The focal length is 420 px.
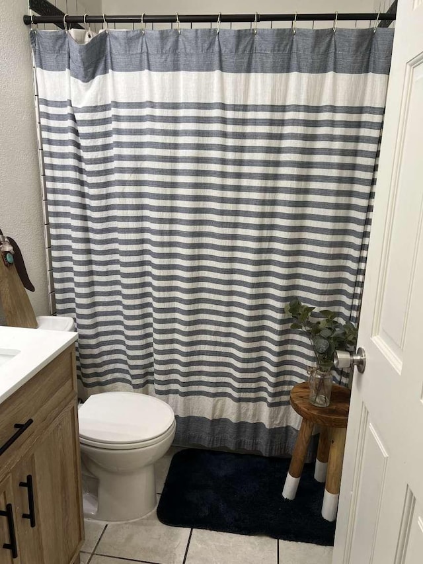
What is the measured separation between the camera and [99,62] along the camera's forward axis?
1801mm

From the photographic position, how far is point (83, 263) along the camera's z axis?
79.3 inches

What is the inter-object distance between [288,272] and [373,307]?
0.80 meters

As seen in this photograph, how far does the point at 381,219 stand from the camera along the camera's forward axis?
105 centimetres

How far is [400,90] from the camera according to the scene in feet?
3.13

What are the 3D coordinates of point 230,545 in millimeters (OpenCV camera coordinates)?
(77, 1041, 1675)

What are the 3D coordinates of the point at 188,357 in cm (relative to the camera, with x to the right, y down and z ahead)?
(-11, 36, 205)

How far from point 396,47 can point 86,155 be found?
1.34m

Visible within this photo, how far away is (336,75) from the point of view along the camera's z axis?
5.48 feet

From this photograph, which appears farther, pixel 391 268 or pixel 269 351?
pixel 269 351

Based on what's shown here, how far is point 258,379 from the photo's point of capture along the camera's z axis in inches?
80.6

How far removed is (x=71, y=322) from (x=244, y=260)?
0.83 metres

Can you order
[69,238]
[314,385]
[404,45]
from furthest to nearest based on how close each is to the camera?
[69,238] > [314,385] > [404,45]

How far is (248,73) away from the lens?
1.72 metres

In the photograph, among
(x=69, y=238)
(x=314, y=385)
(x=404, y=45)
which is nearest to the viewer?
(x=404, y=45)

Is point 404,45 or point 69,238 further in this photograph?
point 69,238

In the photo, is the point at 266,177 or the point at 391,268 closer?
the point at 391,268

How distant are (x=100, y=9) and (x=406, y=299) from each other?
2.26m

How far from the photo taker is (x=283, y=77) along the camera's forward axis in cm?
171

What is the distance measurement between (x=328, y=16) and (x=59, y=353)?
1.56 m

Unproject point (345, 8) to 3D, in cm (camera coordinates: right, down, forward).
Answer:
(66, -135, 210)

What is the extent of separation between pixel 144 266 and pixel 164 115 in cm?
67

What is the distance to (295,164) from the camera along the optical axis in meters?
1.77
